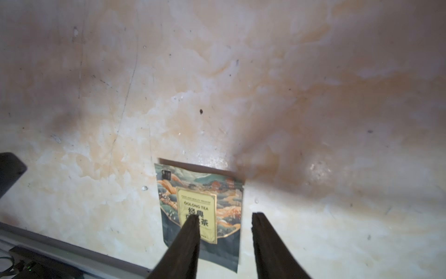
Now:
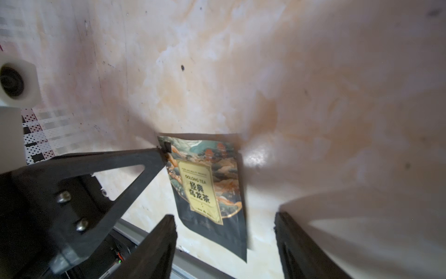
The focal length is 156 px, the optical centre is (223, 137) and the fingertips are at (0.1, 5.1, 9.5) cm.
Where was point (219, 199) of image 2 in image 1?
[218, 222]
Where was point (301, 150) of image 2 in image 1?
[292, 190]
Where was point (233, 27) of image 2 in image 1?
[255, 98]
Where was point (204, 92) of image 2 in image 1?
[219, 135]
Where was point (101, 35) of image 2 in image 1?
[99, 51]
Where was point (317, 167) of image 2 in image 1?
[301, 202]
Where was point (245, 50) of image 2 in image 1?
[262, 116]
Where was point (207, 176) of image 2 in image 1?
[210, 203]
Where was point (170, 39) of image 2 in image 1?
[193, 85]
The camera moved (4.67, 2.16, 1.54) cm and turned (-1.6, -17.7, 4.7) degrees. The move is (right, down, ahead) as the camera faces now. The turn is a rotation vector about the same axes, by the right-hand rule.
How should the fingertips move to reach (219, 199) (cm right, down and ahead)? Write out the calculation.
Match in image 1: (218, 222)
Lens distortion: small
With the camera's turn undone = (218, 222) rotated by (1.6, 17.7, -4.7) degrees = (274, 218)
Shift in x = 274 - 219 = 55 px
Pixels from centre = 274 - 223 = 51 px
Depth = (focal length * move right - pixels from centre * move ahead) / shift = (156 * 4.67 - 51 * 1.54) / 55 = (728.52 - 78.54) / 55 = 649.98 / 55 = 11.8 cm
Right of the camera: about -0.3 cm
Down from the camera: about 4.3 cm
Offset = (right, down, depth) - fingertips = (-0.3, 4.3, 11.8) - (0.1, 5.1, 9.5) = (-0.4, -0.8, 2.3) cm
Would closing now pinch that exact spot? no
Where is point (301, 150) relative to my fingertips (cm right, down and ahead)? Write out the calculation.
Match in image 1: (292, 190)
Lens distortion: small
With the camera's turn undone = (292, 190) rotated by (1.6, 17.7, -4.7) degrees = (365, 187)
Shift in x = 365 - 301 = 64 px
Pixels from centre = 365 - 223 = 142 px
Depth = (focal length * move right - pixels from centre * move ahead) / shift = (156 * 4.67 - 142 * 1.54) / 64 = (728.52 - 218.68) / 64 = 509.84 / 64 = 8.0 cm
Right of the camera = (x - centre x) * depth / focal length = (301 - 223) * 8.0 / 156 = 4.0 cm
Down from the camera = (y - centre y) * depth / focal length = (150 - 137) * 8.0 / 156 = 0.7 cm
Offset = (right, down, depth) - fingertips = (4.0, 0.7, 8.0) - (0.1, 5.1, 9.5) = (3.9, -4.4, -1.5) cm
Would closing now pinch that exact spot? no
